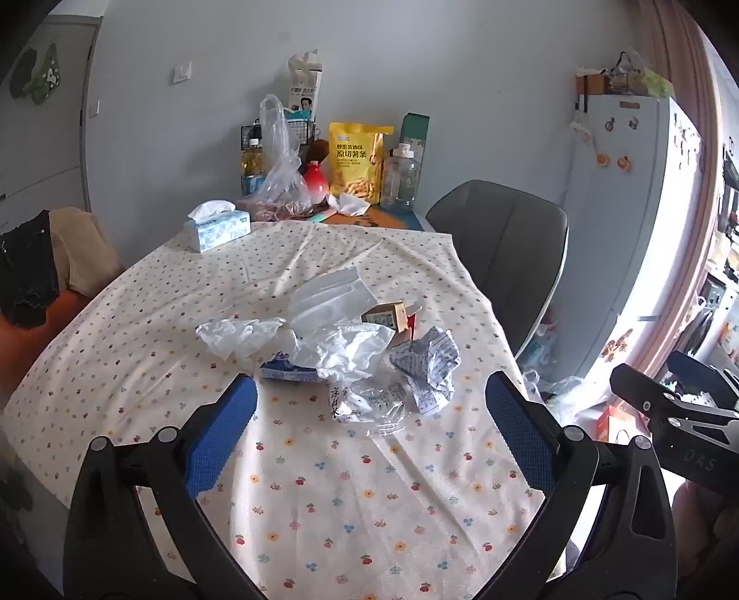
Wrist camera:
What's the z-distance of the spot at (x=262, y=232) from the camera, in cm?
62.5 cm.
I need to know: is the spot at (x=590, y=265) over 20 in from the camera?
Yes.
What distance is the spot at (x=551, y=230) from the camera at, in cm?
Approximately 64.6 cm.
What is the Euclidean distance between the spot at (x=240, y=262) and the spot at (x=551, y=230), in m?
Best guess: 0.762 m.
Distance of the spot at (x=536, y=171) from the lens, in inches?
39.8 in.
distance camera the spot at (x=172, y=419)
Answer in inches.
The camera is 8.0 in from the spot at (x=172, y=419).
